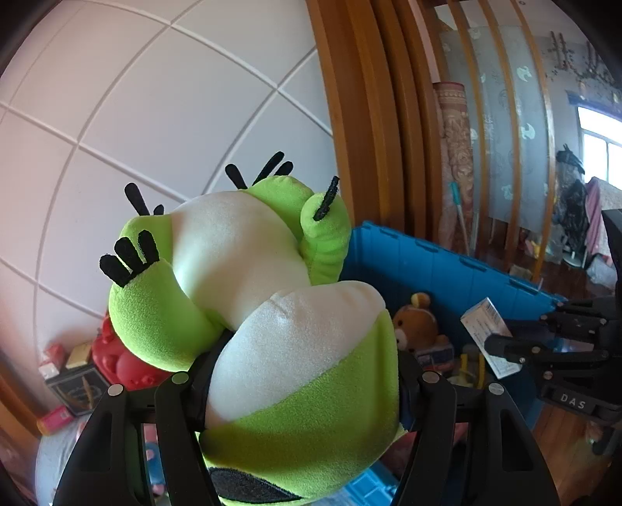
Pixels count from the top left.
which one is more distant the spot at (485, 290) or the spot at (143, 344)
spot at (485, 290)
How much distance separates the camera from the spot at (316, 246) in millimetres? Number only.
137
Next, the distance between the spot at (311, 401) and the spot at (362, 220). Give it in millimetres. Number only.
737
